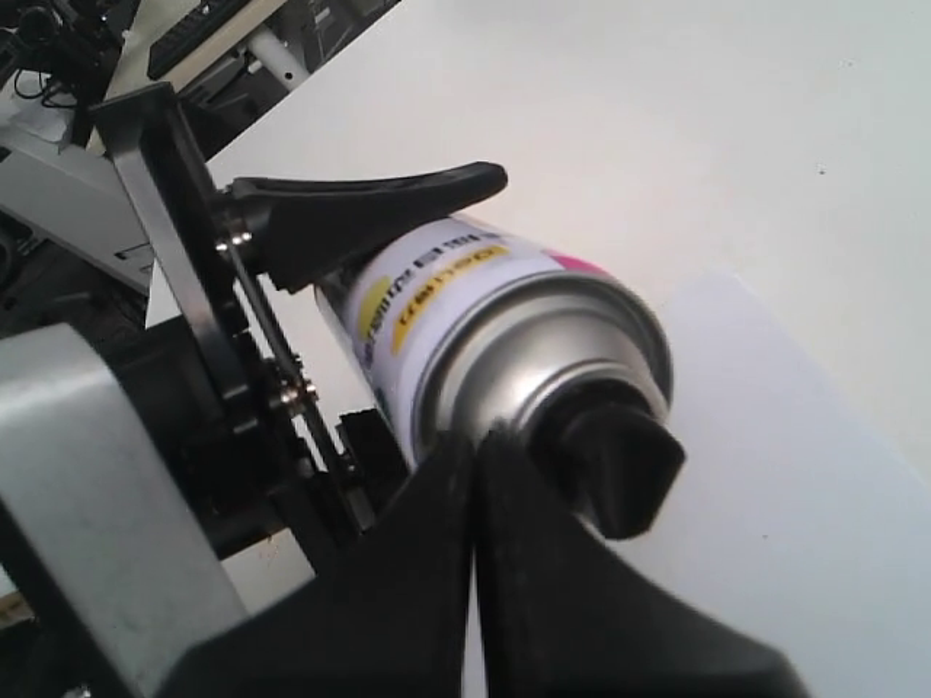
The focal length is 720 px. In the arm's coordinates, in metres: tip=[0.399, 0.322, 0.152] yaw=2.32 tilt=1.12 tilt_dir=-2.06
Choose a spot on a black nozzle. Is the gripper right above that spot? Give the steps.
Black nozzle: at (618, 455)
Where the gripper would land: (758, 696)
Offset right in the image ≈ 0.024 m, ignoring height (the point only appears left of the landing spot because of the viewpoint)
Offset up in the image ≈ 0.009 m
Image right, in the arm's axes = (cos(yaw), sin(yaw)) = (cos(2.32), sin(2.32)) = (-0.681, 0.732)
Image up, in the arm's axes = (-sin(yaw), cos(yaw)) = (-0.732, -0.681)
Move = offset right · image right + offset up · image up = 0.024 · (-0.681, 0.732) + 0.009 · (-0.732, -0.681) = (-0.023, 0.011) m
Goal = tip + move = (0.399, 0.322) + (-0.023, 0.011) = (0.376, 0.333) m
Distance to move = √((-0.023)² + 0.011²) = 0.025 m
Lined up (within 0.02 m)? 0.025 ≥ 0.02, so no
